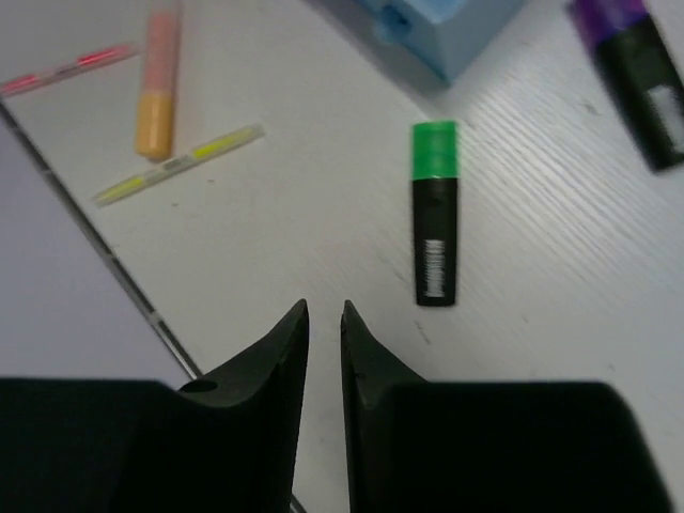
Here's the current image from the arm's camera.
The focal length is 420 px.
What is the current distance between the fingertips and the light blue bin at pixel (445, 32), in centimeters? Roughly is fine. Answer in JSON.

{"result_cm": 13}

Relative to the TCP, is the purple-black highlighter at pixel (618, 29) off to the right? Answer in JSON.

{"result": true}

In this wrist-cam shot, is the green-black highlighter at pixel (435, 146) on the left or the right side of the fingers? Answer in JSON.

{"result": "right"}

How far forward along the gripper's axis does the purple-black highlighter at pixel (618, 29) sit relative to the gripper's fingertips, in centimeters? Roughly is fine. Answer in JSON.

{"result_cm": 14}

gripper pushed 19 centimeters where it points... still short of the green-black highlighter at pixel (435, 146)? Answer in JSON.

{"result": false}

